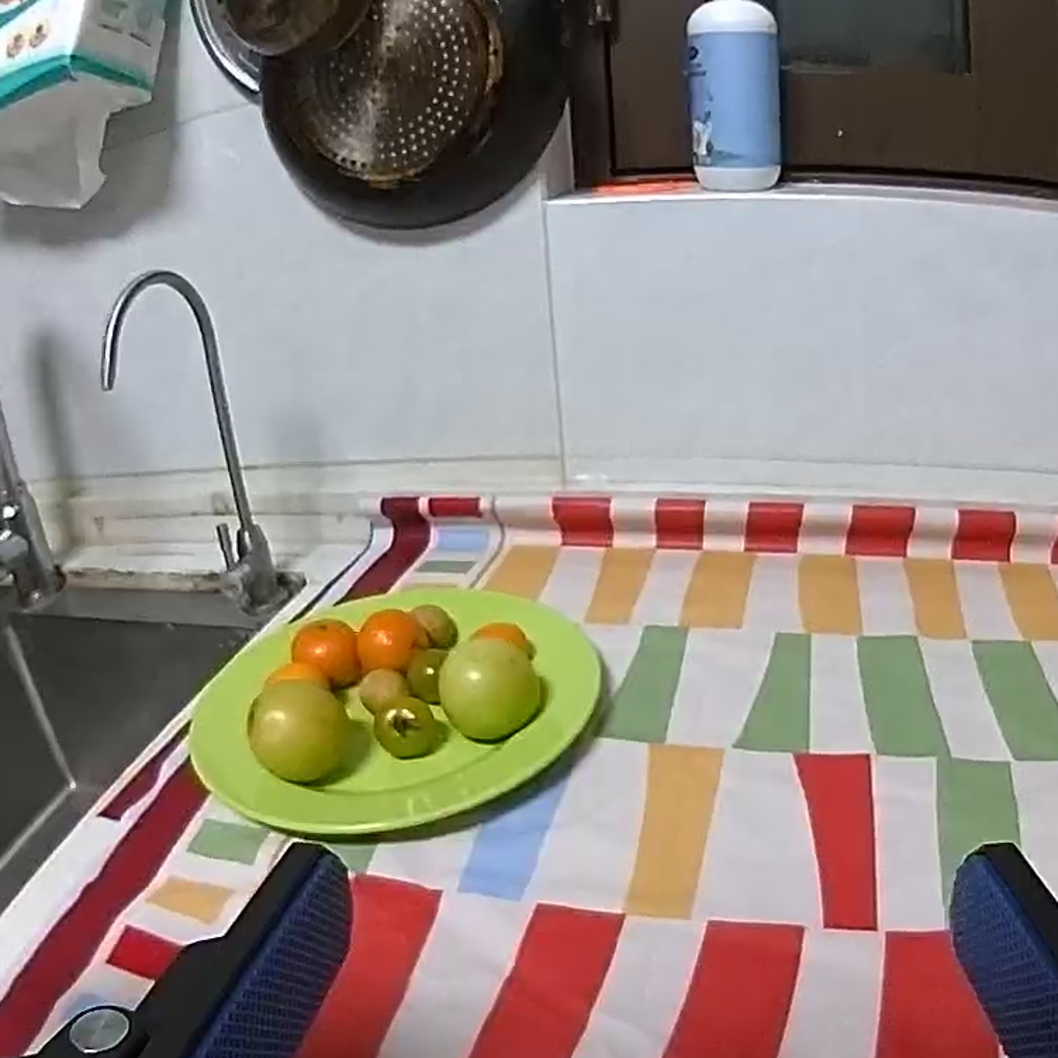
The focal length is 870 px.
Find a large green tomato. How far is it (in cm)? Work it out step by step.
Pixel: (486, 683)
Edges: (462, 643), (513, 730)
Size in pixels = √((513 − 462)² + (730 − 643)²) = 101 px
Actual size ≈ 4.8 cm
Depth = focal length × actual size ÷ size in pixels = 870 × 4.8 ÷ 101 = 41.3 cm
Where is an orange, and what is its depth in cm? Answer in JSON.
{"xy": [322, 645], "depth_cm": 45.0}
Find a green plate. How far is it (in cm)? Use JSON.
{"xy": [384, 791], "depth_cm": 37.9}
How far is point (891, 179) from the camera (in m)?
0.552
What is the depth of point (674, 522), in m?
0.605
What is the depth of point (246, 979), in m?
0.080
